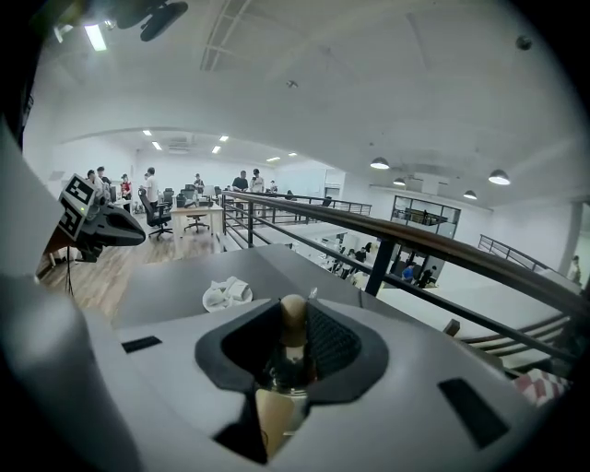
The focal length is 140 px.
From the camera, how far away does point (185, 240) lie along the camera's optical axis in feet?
8.631

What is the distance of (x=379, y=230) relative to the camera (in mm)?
514

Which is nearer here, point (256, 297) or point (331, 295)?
point (256, 297)

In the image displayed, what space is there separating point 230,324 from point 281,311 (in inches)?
1.83

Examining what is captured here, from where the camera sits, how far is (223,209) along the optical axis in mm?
2242

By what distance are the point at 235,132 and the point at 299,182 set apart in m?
3.286

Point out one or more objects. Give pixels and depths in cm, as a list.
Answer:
- beige lid knob [292, 318]: 9.7 cm

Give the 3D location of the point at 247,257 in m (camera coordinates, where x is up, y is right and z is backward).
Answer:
(-0.117, -0.237, -0.665)

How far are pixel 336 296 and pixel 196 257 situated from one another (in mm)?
643

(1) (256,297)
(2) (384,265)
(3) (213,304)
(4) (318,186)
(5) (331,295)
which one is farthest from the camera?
(4) (318,186)

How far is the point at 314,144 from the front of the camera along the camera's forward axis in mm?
3642

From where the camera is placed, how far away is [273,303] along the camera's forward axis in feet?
0.314

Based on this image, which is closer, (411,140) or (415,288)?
(415,288)

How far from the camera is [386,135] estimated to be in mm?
3015

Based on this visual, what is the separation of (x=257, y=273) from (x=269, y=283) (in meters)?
0.083

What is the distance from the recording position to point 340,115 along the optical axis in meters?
2.663

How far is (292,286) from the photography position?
500 mm

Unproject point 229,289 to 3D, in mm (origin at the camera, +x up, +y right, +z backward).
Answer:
(-179, -213, -407)
